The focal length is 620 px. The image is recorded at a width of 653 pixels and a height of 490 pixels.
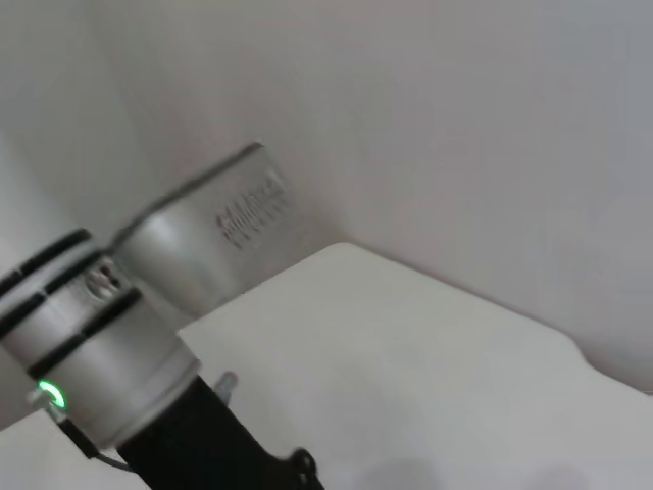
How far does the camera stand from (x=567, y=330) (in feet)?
1.850

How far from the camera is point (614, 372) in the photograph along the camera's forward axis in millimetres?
542

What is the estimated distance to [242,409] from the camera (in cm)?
61.3

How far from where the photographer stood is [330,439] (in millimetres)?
540
